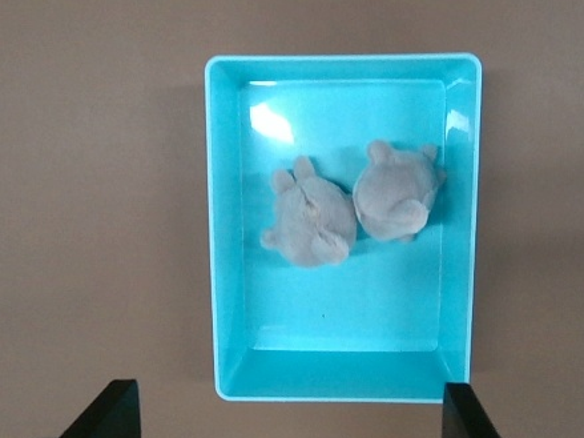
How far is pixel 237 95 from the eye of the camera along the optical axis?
55.4cm

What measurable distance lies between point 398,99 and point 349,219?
0.14 metres

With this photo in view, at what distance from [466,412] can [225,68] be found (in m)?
0.41

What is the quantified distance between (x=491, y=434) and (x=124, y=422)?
98 millimetres

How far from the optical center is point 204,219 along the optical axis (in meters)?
0.58

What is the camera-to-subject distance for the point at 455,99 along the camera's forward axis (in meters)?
0.51

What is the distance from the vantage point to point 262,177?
57.0 cm

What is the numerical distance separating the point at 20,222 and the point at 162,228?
16.4cm

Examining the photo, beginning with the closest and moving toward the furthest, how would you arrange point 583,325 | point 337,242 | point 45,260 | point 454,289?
1. point 337,242
2. point 454,289
3. point 583,325
4. point 45,260

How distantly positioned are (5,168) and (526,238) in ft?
1.91

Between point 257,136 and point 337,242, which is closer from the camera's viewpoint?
point 337,242

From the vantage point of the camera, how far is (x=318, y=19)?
21.23 inches

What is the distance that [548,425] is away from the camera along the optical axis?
0.58 m

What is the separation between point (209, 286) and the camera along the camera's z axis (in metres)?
0.59

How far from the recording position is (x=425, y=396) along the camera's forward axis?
0.49 meters

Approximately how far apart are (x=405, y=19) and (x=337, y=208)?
21.3cm

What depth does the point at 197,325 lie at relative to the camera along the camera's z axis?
60.0cm

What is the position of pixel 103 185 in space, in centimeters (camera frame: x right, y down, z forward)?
(-20.9, -3.7, 58.6)

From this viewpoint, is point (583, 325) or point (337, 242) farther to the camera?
point (583, 325)

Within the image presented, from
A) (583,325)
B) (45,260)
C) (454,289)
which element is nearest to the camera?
(454,289)

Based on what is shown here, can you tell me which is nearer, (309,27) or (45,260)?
(309,27)

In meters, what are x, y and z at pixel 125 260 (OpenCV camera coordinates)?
(-0.188, 0.047, 0.596)

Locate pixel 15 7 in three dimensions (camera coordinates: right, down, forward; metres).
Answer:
(-0.296, -0.227, 0.566)
